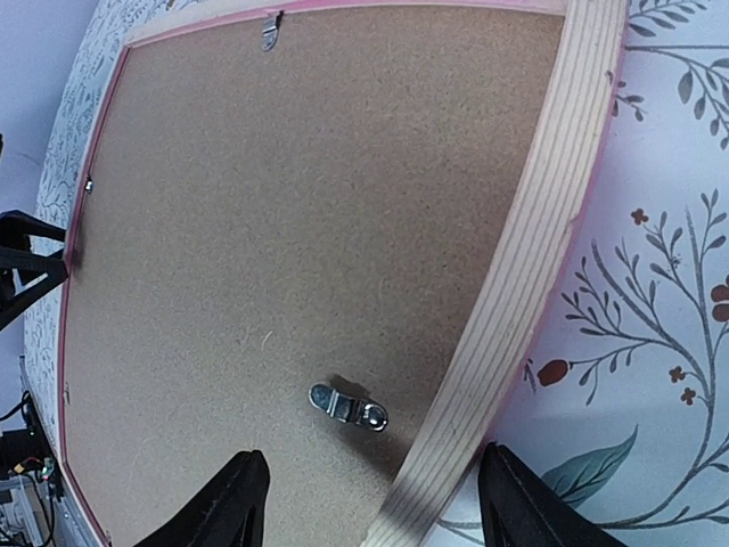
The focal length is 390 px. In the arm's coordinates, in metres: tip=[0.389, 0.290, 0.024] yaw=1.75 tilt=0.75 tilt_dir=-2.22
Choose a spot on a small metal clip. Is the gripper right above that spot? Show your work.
Small metal clip: at (271, 23)
Where the gripper would land: (392, 456)
Gap right in the picture ≈ -0.052 m
Gap up in the picture ≈ 0.167 m
Picture right, in the arm's axes = (cos(yaw), sin(yaw)) = (cos(1.75), sin(1.75)) = (-0.178, 0.984)
Picture up, in the arm's axes = (-sin(yaw), cos(yaw)) = (-0.984, -0.178)
Move = gap right * picture right + gap up * picture up = -0.052 * (-0.178, 0.984) + 0.167 * (-0.984, -0.178) = (-0.155, -0.081) m
Goal = tip + move = (0.389, 0.290) + (-0.155, -0.081) = (0.234, 0.209) m
Length of the move = sqrt((-0.155)^2 + (-0.081)^2) = 0.175 m
Lined up (within 0.02 m)? 0.175 >= 0.02, so no
